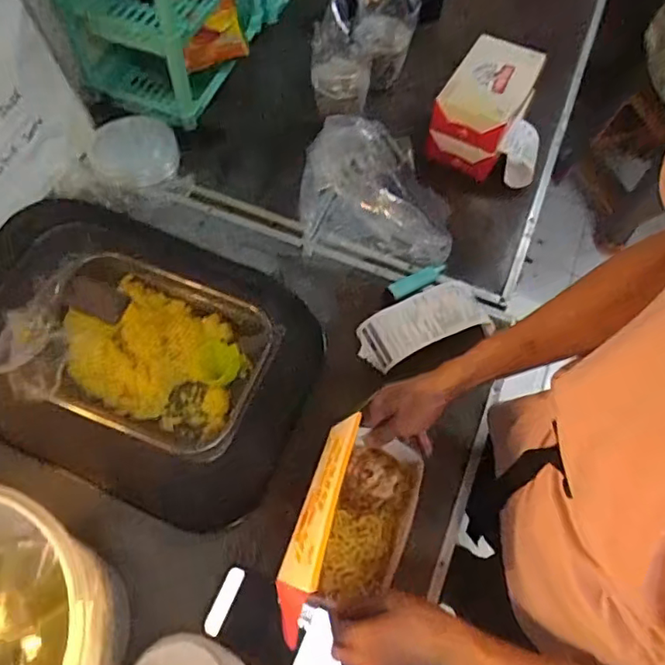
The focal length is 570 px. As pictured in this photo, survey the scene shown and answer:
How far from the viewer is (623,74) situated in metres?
1.56

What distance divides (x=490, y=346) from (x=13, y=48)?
0.72 m

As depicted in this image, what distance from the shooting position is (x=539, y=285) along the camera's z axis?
189.9cm

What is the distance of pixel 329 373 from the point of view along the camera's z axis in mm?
774

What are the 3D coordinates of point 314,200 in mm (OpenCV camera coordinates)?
(-29, -207, 892)

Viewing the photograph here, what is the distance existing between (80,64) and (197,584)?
777 mm

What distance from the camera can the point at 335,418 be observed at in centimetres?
75.2

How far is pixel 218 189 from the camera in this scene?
2.966 feet

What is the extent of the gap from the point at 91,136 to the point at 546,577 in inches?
34.49

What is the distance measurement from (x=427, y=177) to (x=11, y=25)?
2.025 ft

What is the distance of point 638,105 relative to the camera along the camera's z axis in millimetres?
1807

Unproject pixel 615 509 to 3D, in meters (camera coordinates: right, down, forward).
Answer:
(0.195, 0.122, 0.392)

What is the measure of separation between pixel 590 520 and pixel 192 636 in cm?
44.0

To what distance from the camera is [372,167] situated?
88.8 cm

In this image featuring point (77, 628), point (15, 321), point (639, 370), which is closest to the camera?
point (639, 370)

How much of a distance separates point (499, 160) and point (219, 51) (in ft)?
1.68

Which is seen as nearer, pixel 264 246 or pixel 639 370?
pixel 639 370

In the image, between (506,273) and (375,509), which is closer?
(375,509)

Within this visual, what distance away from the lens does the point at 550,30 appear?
49.42 inches

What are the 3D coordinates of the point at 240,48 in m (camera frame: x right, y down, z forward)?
(-0.160, -0.496, 0.994)

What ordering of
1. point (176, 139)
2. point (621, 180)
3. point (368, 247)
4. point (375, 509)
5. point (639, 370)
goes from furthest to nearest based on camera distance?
1. point (621, 180)
2. point (176, 139)
3. point (368, 247)
4. point (375, 509)
5. point (639, 370)

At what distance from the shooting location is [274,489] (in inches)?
28.06

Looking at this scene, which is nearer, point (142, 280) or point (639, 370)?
point (639, 370)
